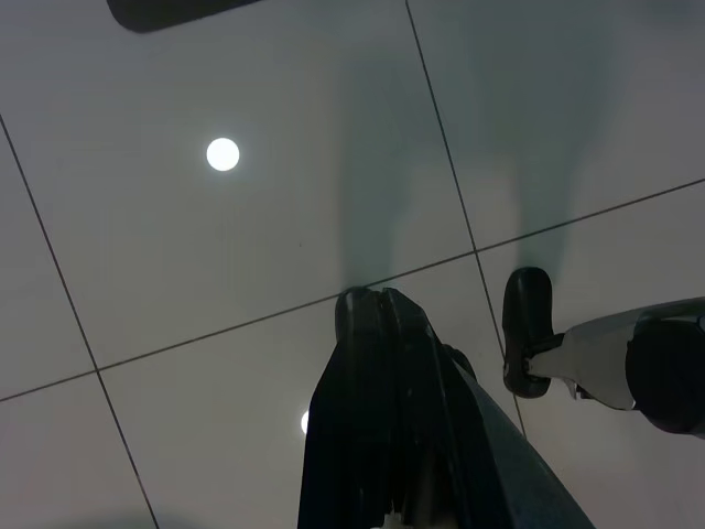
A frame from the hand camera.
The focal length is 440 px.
How far would I have to move to get from the point at x=479, y=197 to the point at x=445, y=142 in a straight line? Use mm. No need to be exact. Answer in a sentence.
Answer: I get 94 mm.
How far would I have to move to get from the point at x=442, y=245 to the point at x=117, y=452 in a straight line? Use mm. No need to be exact. Answer in a sentence.
Answer: I get 560 mm.
How far would I have to move to get from the point at x=149, y=368 to the point at x=132, y=40 in a straight line? Use mm. No need to be exact. Answer in a sentence.
Answer: I get 459 mm.
Along the viewing direction, how far away is the point at x=445, y=142? Use mm. No need to be exact. Tell me briefly.
Answer: Roughly 632 mm.
More than 400 mm between the camera and the point at x=132, y=40? Yes or no?
Answer: yes
Estimate the camera's range to the point at x=432, y=169. Use mm. No need to be exact. Answer in a sentence.
Answer: The depth is 631 mm.
What's the camera depth reading for the point at x=442, y=245? Use mm. No need to be exact. Answer in a sentence.
Answer: The depth is 645 mm.
What's the depth to the point at x=479, y=197? Use mm. No need to be exact. Tell me briefly.
Answer: About 641 mm from the camera.
